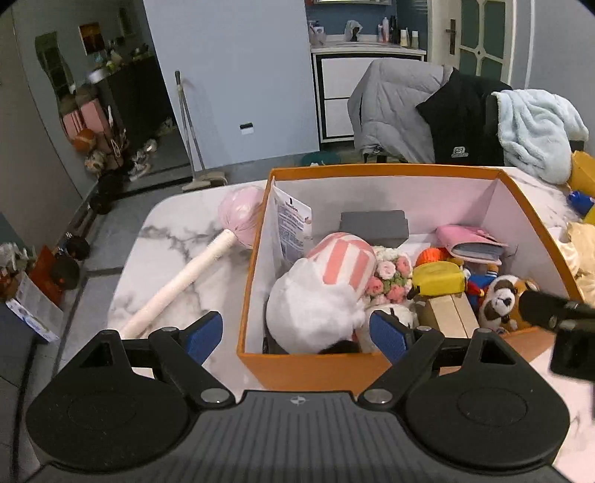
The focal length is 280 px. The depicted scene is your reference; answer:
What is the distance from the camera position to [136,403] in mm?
50

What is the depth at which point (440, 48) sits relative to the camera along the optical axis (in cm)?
124.2

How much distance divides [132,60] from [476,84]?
341.4 cm

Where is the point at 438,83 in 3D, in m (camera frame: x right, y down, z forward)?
(0.415, -0.491, 0.638)

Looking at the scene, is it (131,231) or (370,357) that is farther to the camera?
(131,231)

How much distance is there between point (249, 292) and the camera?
0.197 meters

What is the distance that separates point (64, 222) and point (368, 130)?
227.0 centimetres

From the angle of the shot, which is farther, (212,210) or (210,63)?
(210,63)

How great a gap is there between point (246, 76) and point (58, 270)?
1.668 metres

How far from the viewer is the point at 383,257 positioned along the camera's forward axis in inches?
9.65

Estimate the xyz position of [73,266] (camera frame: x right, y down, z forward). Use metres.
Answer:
(-1.430, 0.110, 1.342)

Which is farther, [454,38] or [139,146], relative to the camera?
[139,146]

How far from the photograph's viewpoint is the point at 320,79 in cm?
151.8

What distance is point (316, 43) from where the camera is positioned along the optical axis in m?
1.495

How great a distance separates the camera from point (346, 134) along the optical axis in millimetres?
1826

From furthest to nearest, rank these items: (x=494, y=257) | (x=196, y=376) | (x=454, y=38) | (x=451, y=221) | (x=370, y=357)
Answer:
1. (x=454, y=38)
2. (x=451, y=221)
3. (x=494, y=257)
4. (x=370, y=357)
5. (x=196, y=376)

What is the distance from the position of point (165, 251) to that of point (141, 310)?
0.423ft

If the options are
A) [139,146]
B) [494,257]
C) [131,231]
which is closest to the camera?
[494,257]

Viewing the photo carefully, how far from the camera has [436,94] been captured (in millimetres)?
635

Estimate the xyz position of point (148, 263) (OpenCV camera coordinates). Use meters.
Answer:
(-0.231, 0.022, 0.388)

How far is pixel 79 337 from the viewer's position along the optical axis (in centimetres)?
110.8

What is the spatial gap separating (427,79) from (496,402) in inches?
34.67

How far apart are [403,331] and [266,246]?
0.175 meters
